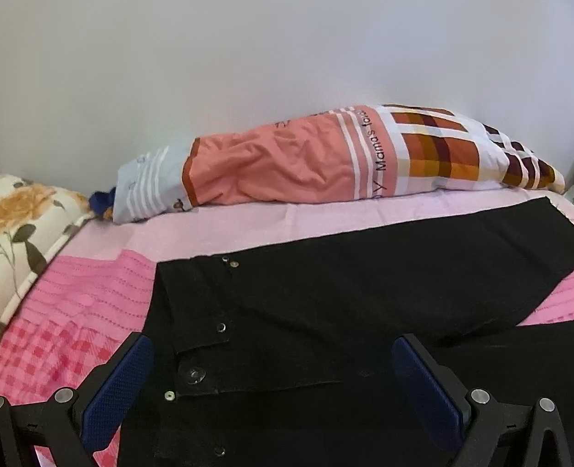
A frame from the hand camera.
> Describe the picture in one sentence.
A gripper with blue pads reaches over a black garment spread on a pink patterned bed, with a long rolled-up patterned fabric against a pale wall behind it.
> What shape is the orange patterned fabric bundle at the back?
Long and roughly cylindrical
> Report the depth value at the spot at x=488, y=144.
17.8 inches.
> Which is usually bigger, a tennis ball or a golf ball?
A tennis ball
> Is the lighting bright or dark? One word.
Bright
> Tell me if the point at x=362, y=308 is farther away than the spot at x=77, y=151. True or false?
False.
